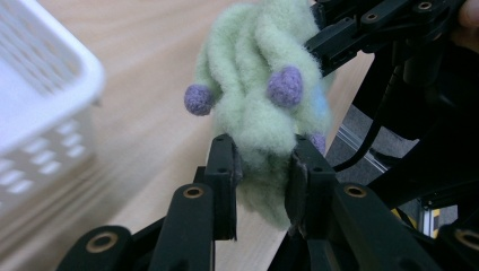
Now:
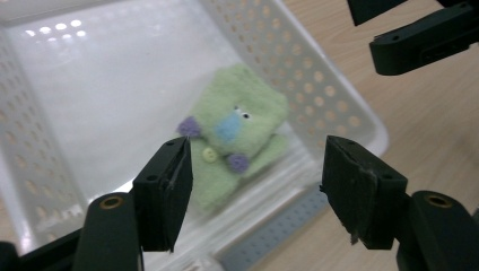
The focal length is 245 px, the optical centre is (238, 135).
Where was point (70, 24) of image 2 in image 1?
out of view
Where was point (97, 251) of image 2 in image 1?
on the gripper
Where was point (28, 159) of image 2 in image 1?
out of view
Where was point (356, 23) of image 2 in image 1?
moved
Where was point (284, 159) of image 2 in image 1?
hidden
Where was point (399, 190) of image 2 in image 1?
on the gripper
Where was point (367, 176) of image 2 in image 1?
on the gripper
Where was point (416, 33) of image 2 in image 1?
moved
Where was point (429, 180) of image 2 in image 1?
hidden
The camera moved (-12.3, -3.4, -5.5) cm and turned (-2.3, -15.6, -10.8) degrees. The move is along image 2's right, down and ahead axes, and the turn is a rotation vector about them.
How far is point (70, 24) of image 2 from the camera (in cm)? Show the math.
In image 1: out of view, so can't triangulate
Depth by eye ≈ 24.4 cm
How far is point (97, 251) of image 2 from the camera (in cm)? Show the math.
In image 1: it moves with the camera, so can't triangulate
Depth by eye ≈ 5.2 cm
